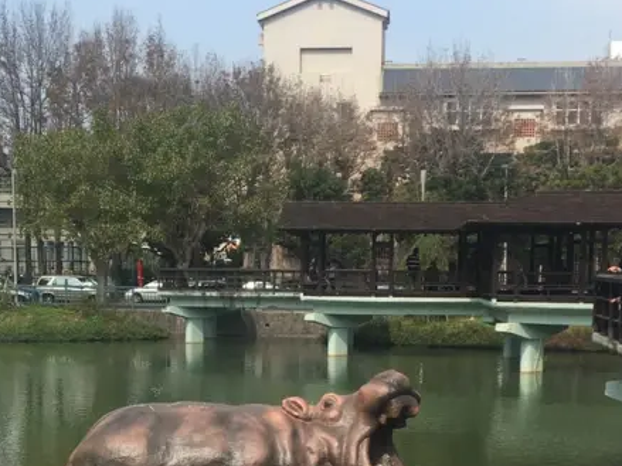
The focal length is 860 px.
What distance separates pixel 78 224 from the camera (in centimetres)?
3496

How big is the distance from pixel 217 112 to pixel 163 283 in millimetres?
8380

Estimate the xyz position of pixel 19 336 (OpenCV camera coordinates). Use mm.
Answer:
(-11318, 4009, 32466)

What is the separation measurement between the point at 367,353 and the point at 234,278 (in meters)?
5.77

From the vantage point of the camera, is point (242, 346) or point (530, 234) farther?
point (242, 346)

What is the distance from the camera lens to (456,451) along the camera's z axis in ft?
54.5

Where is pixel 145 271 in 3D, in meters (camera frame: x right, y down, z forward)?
(-9.27, 2.14, 47.26)

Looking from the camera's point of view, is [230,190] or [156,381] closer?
[156,381]

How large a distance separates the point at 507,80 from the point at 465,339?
28.6 meters

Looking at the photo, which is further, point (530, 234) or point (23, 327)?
point (23, 327)

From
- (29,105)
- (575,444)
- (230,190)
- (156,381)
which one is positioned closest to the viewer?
(575,444)

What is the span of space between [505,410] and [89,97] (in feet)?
100.0

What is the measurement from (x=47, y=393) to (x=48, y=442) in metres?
6.31

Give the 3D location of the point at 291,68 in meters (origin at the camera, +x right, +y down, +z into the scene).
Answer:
(-1.35, -10.90, 56.97)

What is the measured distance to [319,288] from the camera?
2911cm

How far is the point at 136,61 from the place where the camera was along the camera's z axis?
45806 mm

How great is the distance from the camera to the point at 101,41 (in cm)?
4567

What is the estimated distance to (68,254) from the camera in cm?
5505

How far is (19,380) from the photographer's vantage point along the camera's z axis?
80.2 feet

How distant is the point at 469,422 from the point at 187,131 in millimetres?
19810

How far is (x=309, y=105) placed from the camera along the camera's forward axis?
154 ft

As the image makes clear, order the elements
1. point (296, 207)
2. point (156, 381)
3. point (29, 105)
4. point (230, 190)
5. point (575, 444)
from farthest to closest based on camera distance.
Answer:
point (29, 105), point (230, 190), point (296, 207), point (156, 381), point (575, 444)

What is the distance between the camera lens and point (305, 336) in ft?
119
